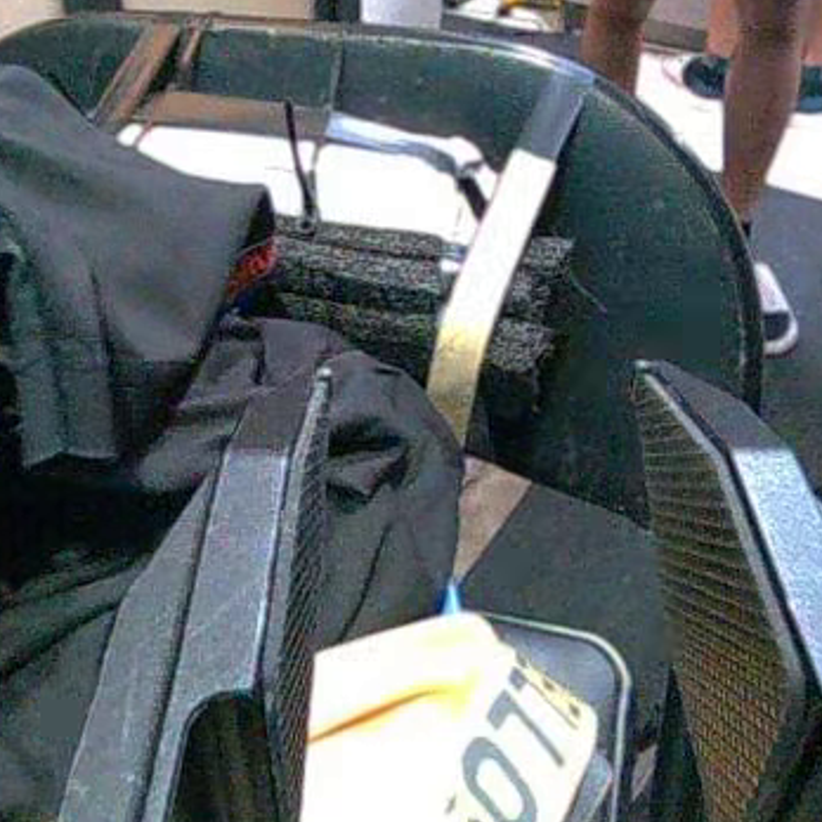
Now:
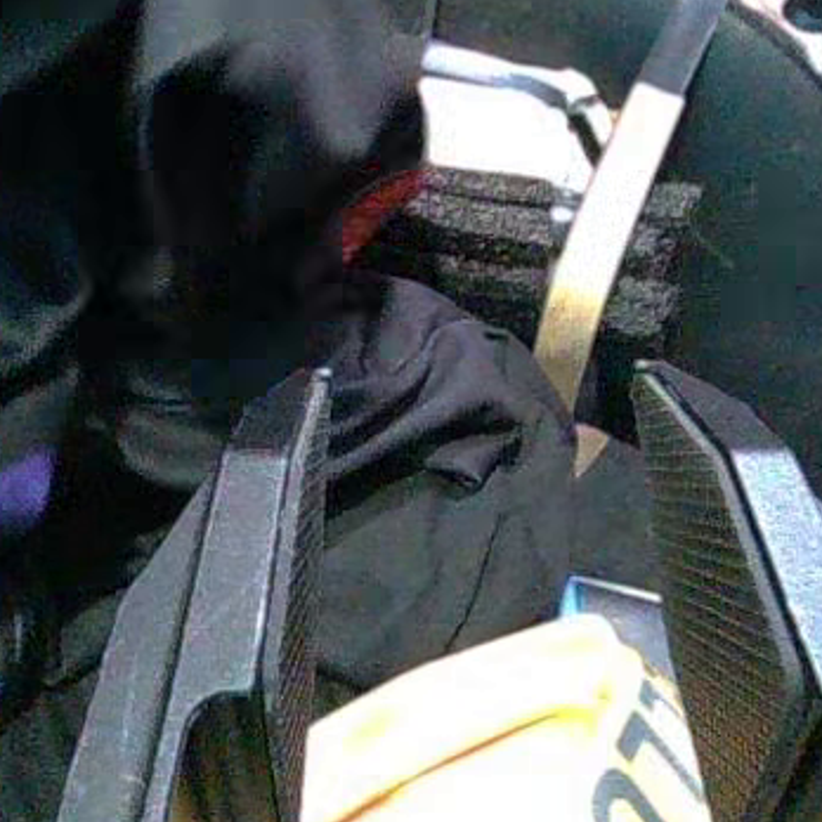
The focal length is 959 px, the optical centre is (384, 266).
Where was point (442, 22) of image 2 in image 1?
[344, 94]
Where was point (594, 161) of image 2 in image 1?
[479, 219]
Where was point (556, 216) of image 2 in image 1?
[444, 267]
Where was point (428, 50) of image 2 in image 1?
[331, 121]
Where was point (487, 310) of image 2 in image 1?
[383, 352]
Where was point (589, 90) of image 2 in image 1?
[475, 156]
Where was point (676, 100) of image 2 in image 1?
[549, 165]
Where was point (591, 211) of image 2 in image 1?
[475, 262]
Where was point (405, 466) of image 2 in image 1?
hidden
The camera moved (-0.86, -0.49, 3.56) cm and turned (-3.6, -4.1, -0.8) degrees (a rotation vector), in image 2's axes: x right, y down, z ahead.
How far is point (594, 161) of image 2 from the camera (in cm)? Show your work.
In image 1: (479, 219)
Lens distortion: small
With the camera's turn undone = (479, 219) rotated by (3.6, 4.1, 0.8) degrees = (551, 159)
Parallax in x = 551 - 594 = -43 px
Pixels from centre = 551 - 384 = 167 px
Depth = (focal length * move right - pixels from centre * move ahead) / parallax = (959 * (-0.86) - 167 * 3.56) / (-43) = (-824.74 - 594.52) / (-43) = -1419.26 / (-43) = 33.0 cm
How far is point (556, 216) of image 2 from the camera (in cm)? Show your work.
In image 1: (444, 267)
Lens distortion: small
With the camera's turn undone = (444, 267) rotated by (3.6, 4.1, 0.8) degrees = (514, 208)
Parallax in x = 514 - 556 = -42 px
Pixels from centre = 514 - 384 = 130 px
Depth = (focal length * move right - pixels from centre * move ahead) / parallax = (959 * (-0.86) - 130 * 3.56) / (-42) = (-824.74 - 462.8) / (-42) = -1287.54 / (-42) = 30.7 cm
